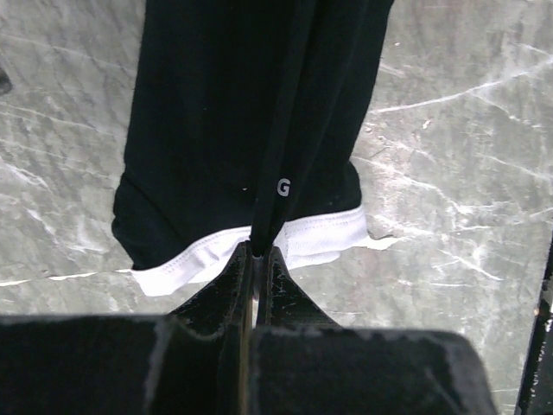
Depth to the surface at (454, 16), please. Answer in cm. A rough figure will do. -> 19 cm
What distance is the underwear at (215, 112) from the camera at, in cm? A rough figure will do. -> 19 cm
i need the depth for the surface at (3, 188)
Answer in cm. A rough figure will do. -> 20 cm
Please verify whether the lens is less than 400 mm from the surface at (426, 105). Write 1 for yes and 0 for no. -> 1
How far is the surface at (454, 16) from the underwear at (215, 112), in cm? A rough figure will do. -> 13 cm
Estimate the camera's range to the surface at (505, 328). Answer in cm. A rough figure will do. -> 26 cm
